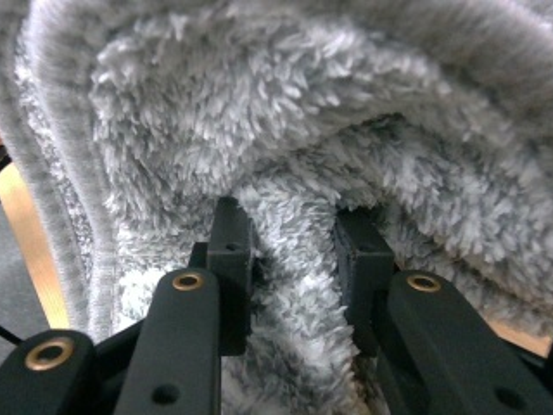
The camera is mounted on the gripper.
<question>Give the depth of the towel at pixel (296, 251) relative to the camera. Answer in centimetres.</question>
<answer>The towel at pixel (296, 251) is at a depth of 8.7 cm.</answer>
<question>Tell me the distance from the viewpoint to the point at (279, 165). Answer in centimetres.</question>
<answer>The depth of the point at (279, 165) is 8.7 cm.</answer>
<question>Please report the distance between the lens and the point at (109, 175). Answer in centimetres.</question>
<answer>The estimated depth of the point at (109, 175) from the camera is 8.7 cm.</answer>
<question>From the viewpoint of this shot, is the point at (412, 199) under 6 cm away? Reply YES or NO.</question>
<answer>NO.</answer>
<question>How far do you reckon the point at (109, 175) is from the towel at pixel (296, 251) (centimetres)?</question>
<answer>As the crow flies, the point at (109, 175) to the towel at pixel (296, 251) is 4.8 cm.</answer>
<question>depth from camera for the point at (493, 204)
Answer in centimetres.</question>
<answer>In camera coordinates, the point at (493, 204) has a depth of 8.4 cm.</answer>
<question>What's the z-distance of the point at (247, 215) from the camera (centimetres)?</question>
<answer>The picture puts the point at (247, 215) at a depth of 9.0 cm.</answer>
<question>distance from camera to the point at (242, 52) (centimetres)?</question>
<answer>The distance between the lens and the point at (242, 52) is 7.2 cm.</answer>
